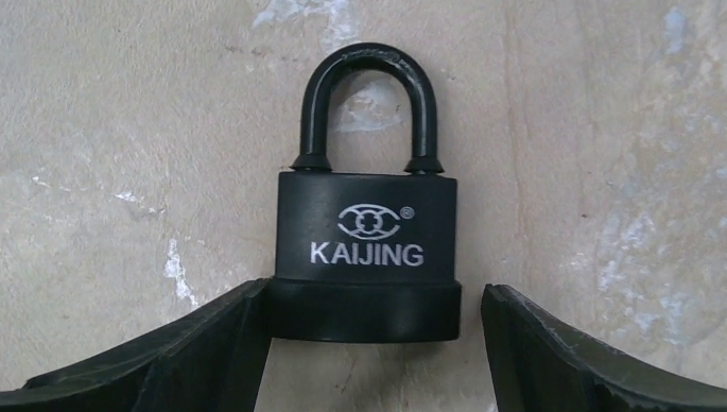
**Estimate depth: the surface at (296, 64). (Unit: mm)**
152 millimeters.

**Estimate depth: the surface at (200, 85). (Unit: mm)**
153 millimeters.

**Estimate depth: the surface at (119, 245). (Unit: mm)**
155 millimeters.

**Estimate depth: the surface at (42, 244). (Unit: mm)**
156 millimeters.

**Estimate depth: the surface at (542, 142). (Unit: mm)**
152 millimeters.

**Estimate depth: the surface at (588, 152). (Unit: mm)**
152 millimeters.

